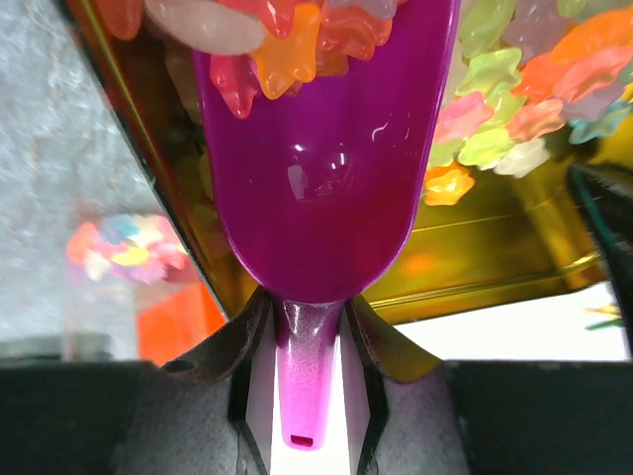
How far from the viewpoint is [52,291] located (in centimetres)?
29.5

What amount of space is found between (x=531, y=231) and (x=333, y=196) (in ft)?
0.423

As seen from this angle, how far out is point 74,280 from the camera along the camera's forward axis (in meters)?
0.285

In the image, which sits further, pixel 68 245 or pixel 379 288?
pixel 68 245

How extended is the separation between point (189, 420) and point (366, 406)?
0.033 m

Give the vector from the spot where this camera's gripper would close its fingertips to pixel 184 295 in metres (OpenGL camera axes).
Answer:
(-0.124, -0.034, -0.224)

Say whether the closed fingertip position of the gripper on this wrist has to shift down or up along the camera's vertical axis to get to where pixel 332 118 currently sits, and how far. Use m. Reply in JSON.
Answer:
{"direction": "up", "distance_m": 0.055}

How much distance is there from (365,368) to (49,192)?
17.8 cm

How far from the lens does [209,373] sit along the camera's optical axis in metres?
0.069

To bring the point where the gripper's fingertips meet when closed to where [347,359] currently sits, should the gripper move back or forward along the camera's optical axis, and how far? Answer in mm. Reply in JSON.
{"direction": "back", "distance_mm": 46}

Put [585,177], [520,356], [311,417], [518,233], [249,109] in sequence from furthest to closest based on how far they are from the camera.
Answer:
[520,356]
[518,233]
[585,177]
[311,417]
[249,109]

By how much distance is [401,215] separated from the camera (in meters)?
0.115

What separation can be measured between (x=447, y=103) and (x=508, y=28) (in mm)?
27

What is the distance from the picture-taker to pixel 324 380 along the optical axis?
13.1 cm

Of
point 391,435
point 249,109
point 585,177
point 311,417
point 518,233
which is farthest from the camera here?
point 518,233

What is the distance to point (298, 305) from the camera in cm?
11.8

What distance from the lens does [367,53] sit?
103 millimetres

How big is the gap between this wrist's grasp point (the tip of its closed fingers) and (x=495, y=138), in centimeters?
9.4

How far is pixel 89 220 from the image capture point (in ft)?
0.686

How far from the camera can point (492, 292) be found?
18.8 cm

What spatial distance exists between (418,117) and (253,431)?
0.287 feet

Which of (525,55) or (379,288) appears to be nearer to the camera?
(525,55)

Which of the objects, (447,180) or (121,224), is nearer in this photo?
(447,180)

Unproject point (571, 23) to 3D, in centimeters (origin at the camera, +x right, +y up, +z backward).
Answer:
(7.3, 6.2, -10.9)

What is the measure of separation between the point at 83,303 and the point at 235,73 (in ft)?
1.031

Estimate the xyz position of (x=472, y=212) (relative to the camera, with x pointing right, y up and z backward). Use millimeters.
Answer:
(81, 13, -197)

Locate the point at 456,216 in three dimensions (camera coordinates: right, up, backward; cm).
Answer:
(7.3, 1.1, -19.8)
